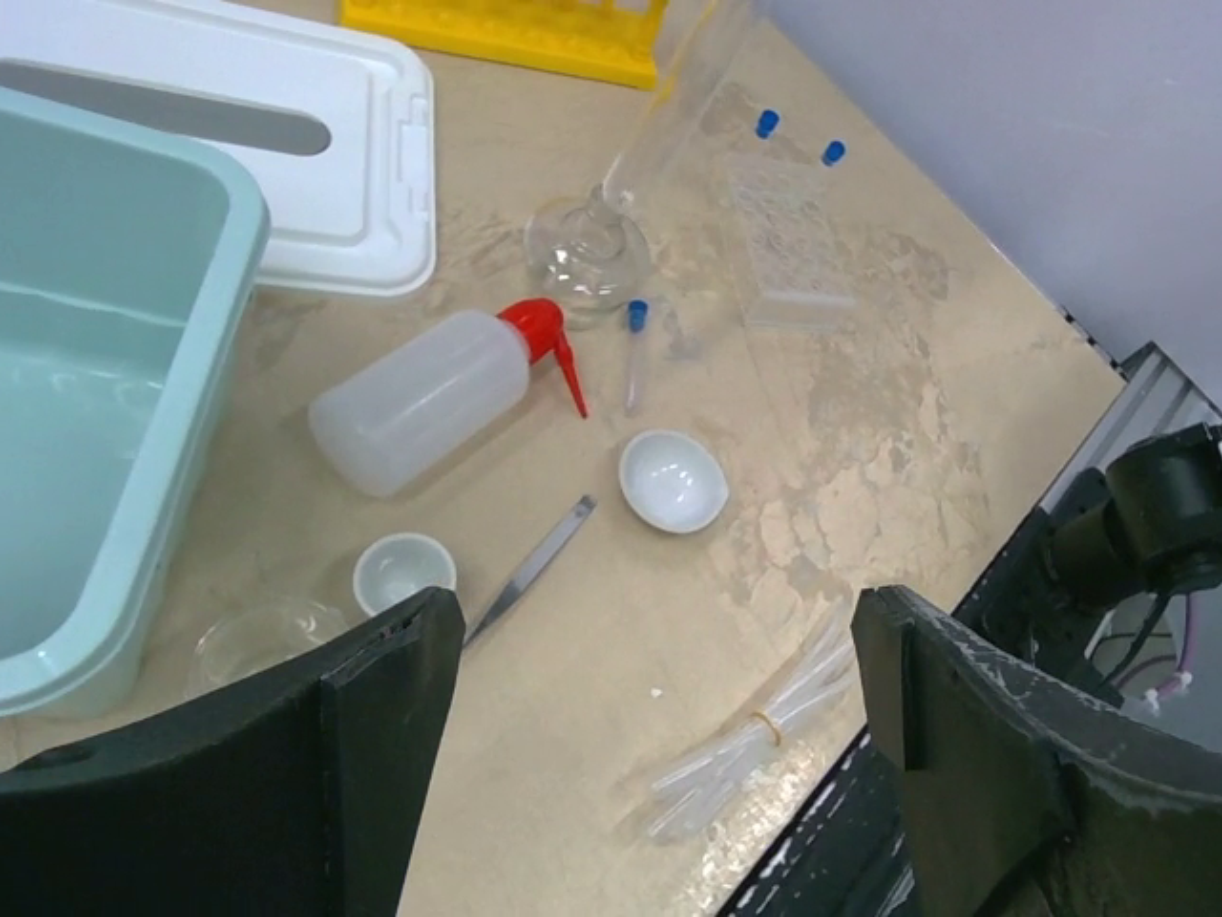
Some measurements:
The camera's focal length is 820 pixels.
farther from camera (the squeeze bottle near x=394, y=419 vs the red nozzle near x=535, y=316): The red nozzle
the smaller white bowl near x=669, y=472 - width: 6.5 cm
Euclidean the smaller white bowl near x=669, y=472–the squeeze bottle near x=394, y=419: 15.8 cm
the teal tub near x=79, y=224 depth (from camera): 33.0 cm
